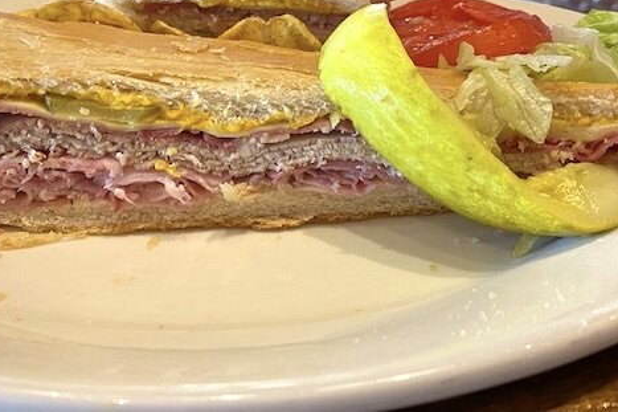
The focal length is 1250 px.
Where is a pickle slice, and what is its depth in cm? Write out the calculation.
Location: (454, 145)
Edges: (322, 54), (608, 229)
Apparent size = √((608 − 322)² + (229 − 54)²) = 335 px
True size ≈ 7.0 cm
Depth = focal length × true size ÷ apparent size = 1250 × 7.0 ÷ 335 = 26.1 cm
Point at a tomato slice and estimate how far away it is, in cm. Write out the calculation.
Location: (465, 27)
Edges: (391, 23), (548, 31)
Apparent size = √((548 − 391)² + (31 − 23)²) = 157 px
True size ≈ 4.0 cm
Depth = focal length × true size ÷ apparent size = 1250 × 4.0 ÷ 157 = 31.8 cm
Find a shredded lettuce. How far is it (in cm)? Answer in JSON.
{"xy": [577, 62], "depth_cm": 29.6}
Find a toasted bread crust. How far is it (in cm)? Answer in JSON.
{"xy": [174, 74], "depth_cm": 28.3}
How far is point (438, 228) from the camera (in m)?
0.28
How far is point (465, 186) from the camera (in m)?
0.26
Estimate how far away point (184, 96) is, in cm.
28.3
